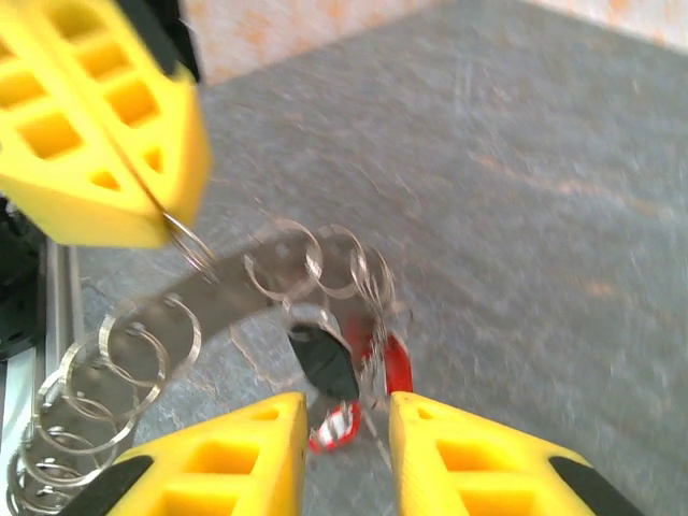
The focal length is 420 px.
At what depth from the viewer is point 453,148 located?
17.03 inches

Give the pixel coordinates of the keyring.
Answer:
[274, 263]

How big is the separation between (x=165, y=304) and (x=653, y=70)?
585 millimetres

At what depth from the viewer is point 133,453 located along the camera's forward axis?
0.07 meters

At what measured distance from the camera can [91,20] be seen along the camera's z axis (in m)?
0.10

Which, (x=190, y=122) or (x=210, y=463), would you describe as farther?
(x=190, y=122)

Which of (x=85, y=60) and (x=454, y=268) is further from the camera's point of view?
(x=454, y=268)

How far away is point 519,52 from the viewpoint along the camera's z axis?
0.55 m

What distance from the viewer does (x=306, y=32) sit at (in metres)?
0.69

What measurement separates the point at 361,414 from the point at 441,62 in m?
0.48

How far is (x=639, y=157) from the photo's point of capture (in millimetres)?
385

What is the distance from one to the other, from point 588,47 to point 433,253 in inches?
15.72

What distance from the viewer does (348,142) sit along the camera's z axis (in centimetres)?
46.7

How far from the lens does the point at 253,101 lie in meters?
0.56

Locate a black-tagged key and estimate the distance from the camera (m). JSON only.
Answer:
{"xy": [328, 363], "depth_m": 0.141}

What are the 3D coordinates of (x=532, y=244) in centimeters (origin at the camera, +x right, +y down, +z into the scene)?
(14.8, -0.8, 33.5)

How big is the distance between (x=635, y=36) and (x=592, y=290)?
1.412 ft

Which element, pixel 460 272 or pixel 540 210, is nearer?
pixel 460 272

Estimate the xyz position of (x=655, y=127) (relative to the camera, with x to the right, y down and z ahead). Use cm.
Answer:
(30.2, -12.5, 40.9)
